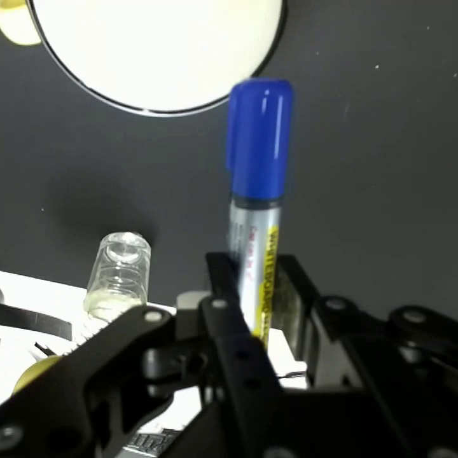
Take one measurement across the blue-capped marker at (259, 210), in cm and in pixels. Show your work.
Real size ≈ 1.6 cm
Opposite edges: (230, 208), (280, 213)
Size in the image = √((280 - 230)² + (213 - 208)²) = 50 px
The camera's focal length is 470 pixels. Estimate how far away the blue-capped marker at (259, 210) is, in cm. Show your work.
Depth = focal length · real size / size in the image = 470 · 1.6 / 50 = 15.0 cm
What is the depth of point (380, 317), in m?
0.516
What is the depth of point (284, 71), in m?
0.287
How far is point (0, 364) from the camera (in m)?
0.766
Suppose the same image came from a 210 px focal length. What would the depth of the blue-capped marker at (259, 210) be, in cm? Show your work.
Depth = focal length · real size / size in the image = 210 · 1.6 / 50 = 6.7 cm
